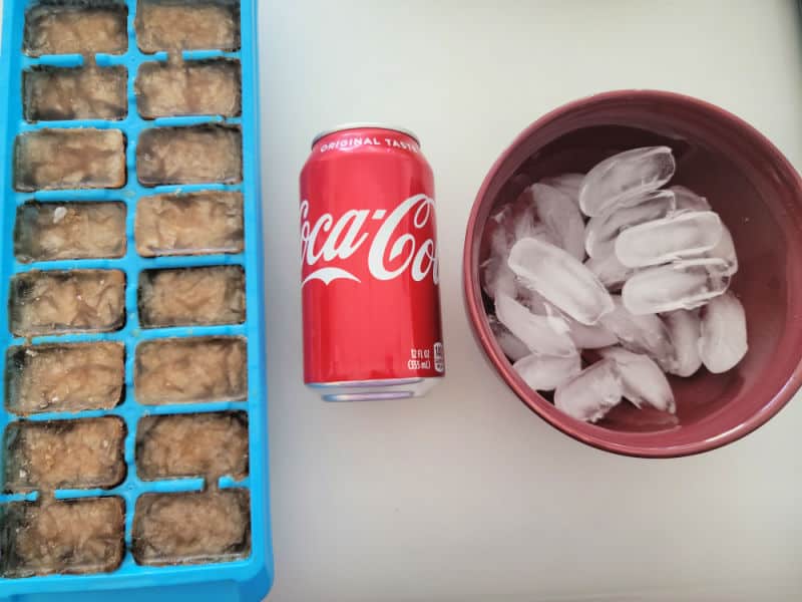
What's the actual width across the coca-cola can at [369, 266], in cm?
6.0
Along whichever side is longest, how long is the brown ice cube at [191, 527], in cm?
5.3
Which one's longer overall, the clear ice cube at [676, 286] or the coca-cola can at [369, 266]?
coca-cola can
